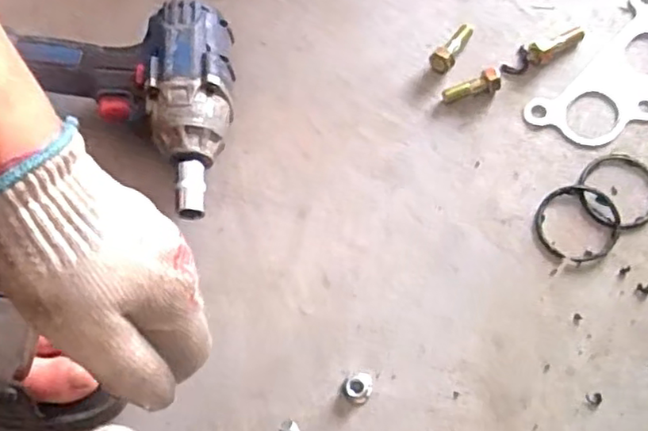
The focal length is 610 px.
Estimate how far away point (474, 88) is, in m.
0.488
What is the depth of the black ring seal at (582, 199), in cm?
46.1
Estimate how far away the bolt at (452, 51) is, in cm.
50.7
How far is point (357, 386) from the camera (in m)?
0.427
